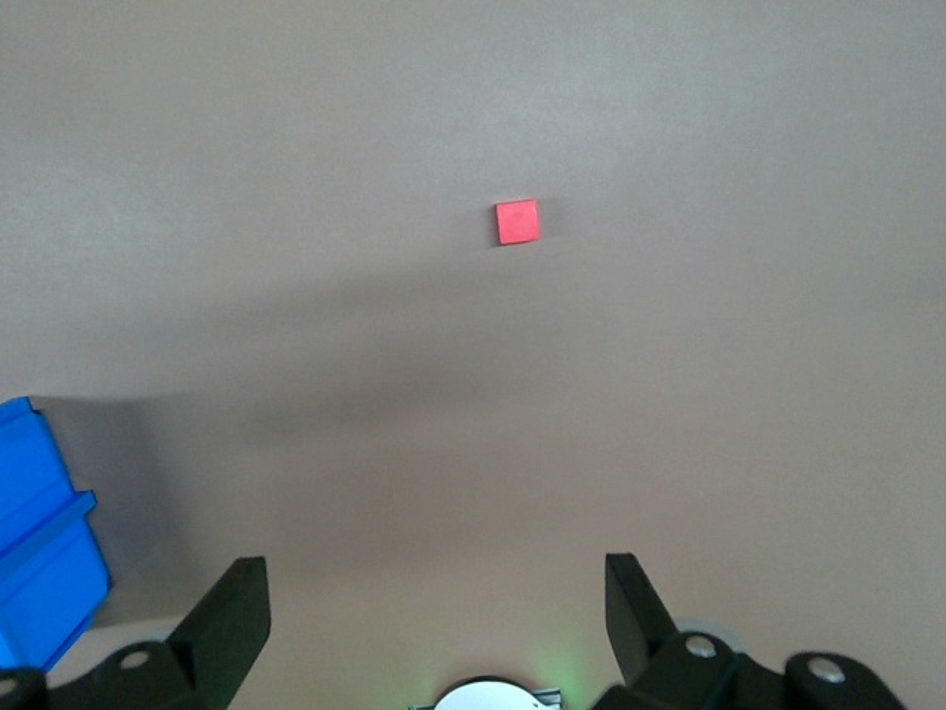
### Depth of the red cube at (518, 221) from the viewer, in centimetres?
About 51 centimetres.

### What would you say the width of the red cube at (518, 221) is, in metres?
I'd say 0.04 metres.

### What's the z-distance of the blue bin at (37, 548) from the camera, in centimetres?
The blue bin at (37, 548) sits about 55 centimetres away.

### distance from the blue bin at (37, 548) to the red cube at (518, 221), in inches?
Just about 22 inches.

